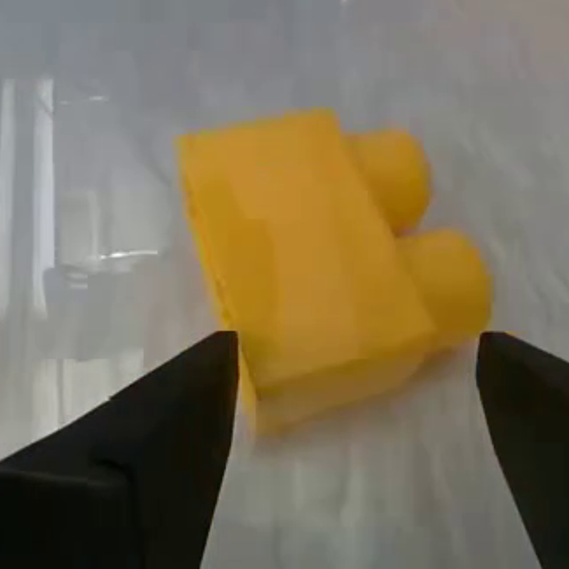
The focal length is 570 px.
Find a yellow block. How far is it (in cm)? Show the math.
Position in the image: (296, 202)
Edges: (295, 115), (381, 391)
Size in pixels = sqrt((381 - 295)**2 + (391 - 115)**2) = 289 px
Actual size ~ 6.7 cm
Distance = focal length * actual size / size in pixels = 570 * 6.7 / 289 = 13.2 cm
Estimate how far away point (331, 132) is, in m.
0.135
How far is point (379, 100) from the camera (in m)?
0.185
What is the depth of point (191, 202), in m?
0.131
